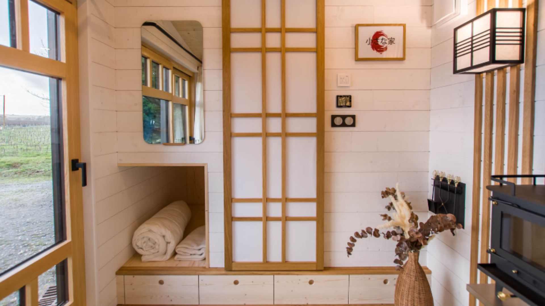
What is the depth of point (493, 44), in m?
1.37
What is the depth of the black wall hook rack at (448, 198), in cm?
198.0
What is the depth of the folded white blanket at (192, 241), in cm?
235.0
